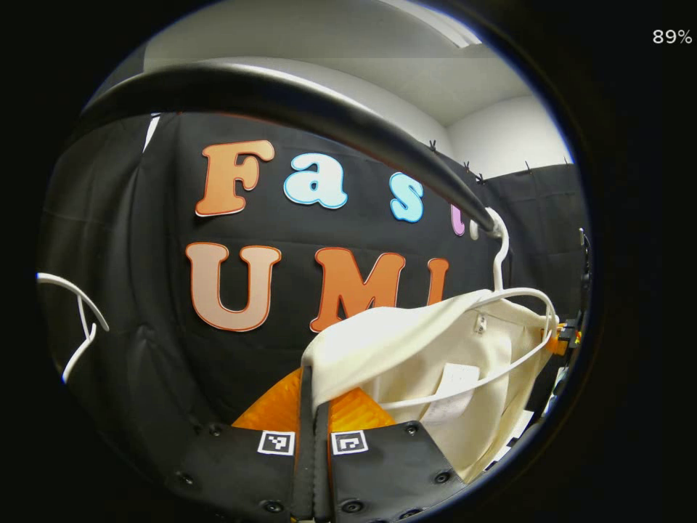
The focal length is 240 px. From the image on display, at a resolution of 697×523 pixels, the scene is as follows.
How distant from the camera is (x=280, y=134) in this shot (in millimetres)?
735

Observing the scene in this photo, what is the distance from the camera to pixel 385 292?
77.6 centimetres

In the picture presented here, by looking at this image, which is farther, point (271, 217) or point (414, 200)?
point (414, 200)

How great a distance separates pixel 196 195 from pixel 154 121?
64.2 cm

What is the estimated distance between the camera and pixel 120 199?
527mm

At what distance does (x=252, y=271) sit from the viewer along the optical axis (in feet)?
2.06

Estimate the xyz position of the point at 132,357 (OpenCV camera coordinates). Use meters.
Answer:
(-0.732, 0.387, 0.467)

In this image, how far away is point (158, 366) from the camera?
0.53 meters

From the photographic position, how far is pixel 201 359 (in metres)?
0.59

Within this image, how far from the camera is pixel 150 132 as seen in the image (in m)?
0.59

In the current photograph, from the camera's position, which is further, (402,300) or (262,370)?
(402,300)

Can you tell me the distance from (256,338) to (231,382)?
0.754 feet

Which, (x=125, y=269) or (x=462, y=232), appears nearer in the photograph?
(x=125, y=269)

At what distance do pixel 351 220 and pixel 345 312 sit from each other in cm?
34.3

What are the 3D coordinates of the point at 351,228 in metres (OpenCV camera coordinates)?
(0.013, -0.123, 0.758)

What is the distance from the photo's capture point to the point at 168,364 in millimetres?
559

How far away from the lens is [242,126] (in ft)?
2.27

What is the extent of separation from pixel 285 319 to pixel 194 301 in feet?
0.97

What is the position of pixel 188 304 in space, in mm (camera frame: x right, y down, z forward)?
(-501, 157, 593)

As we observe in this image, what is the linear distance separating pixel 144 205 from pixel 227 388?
2.765 ft

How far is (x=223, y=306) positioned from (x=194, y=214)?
351 millimetres
